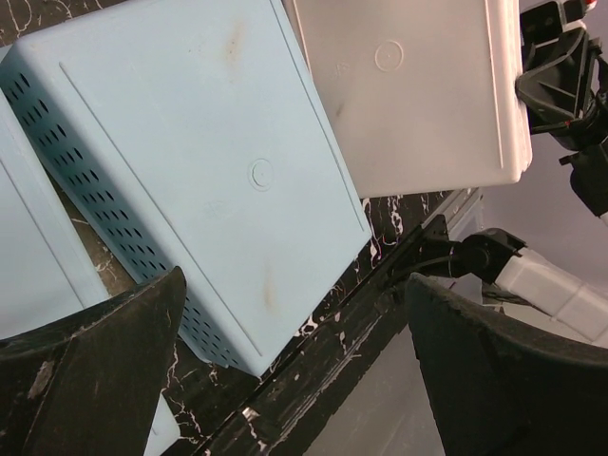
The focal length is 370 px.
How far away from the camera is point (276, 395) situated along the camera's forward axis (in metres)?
0.425

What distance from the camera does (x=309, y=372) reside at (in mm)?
461

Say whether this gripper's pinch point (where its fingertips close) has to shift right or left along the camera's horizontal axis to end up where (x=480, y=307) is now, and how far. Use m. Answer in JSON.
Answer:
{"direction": "right", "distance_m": 0.053}

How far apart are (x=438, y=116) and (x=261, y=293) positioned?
224 mm

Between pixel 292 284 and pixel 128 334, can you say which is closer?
pixel 128 334

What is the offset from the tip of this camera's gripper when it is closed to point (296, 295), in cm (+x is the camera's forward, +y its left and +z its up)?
(16.7, -0.2, -3.6)

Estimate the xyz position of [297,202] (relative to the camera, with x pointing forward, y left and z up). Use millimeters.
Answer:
(313, -1, 23)

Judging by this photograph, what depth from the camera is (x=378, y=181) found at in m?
0.399

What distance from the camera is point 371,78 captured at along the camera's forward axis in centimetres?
35.3

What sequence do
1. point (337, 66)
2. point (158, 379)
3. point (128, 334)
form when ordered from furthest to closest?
point (337, 66), point (158, 379), point (128, 334)

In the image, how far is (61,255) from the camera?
0.194 m

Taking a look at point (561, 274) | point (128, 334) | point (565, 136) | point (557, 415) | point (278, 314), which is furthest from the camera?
point (561, 274)

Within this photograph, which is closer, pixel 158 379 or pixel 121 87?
pixel 158 379

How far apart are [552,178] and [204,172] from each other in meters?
0.728

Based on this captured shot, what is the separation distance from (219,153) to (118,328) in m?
0.183

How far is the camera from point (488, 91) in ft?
1.008

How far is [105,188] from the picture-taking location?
22.3 cm

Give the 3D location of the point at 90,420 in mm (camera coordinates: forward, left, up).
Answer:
(82, 46, -42)

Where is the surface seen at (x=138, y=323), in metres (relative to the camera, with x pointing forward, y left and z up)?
(0.105, 0.045, -0.026)

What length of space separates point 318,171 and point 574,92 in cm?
27.0

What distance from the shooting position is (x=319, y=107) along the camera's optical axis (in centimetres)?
32.5

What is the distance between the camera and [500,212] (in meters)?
0.817

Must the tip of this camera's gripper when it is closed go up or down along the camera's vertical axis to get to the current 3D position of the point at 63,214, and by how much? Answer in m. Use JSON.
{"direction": "up", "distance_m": 0.028}

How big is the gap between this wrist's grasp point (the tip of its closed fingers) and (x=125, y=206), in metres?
0.130

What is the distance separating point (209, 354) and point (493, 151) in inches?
12.09

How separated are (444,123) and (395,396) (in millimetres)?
462

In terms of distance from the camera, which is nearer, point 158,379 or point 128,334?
point 128,334
